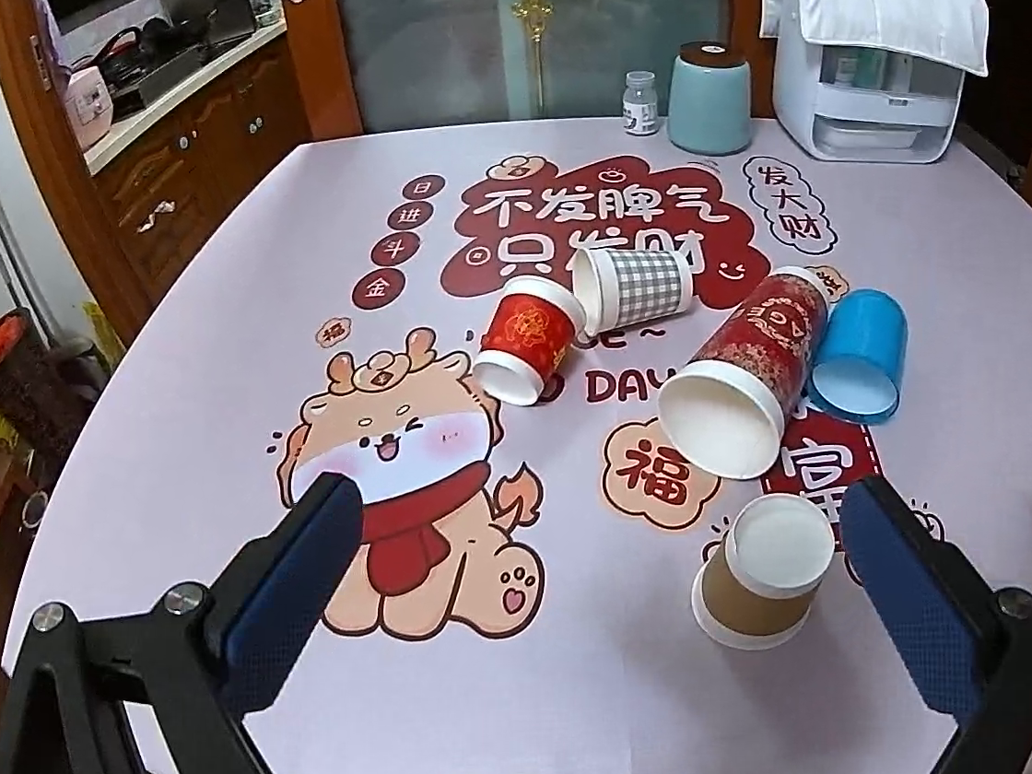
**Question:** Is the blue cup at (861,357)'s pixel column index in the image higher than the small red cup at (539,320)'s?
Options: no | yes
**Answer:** yes

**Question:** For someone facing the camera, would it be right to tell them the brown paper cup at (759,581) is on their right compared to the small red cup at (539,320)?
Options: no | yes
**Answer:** no

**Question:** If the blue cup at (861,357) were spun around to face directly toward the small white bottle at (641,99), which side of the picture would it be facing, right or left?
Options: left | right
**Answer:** left

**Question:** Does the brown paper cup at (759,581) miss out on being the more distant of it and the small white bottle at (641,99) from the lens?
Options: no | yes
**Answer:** yes

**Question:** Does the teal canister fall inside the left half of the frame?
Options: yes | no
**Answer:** no

